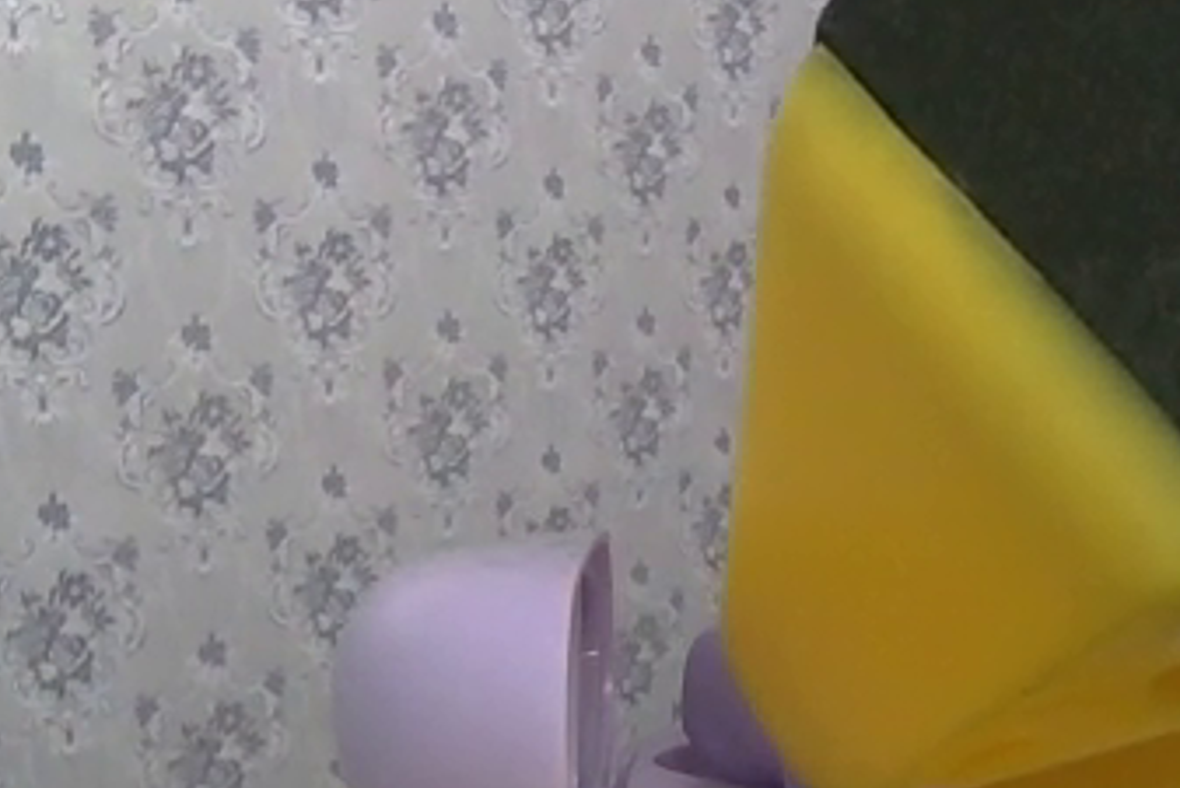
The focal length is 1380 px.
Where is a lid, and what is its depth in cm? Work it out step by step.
Pixel: (477, 653)
Opposite edges: (334, 728), (610, 724)
Size in the image = √((610 - 334)² + (728 - 724)²) = 276 px
Physical size ≈ 1.7 cm
Depth = focal length · physical size / size in the image = 1380 · 1.7 / 276 = 8.5 cm
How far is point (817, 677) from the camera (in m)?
0.075
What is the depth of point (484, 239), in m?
0.629
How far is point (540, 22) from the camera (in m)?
0.628
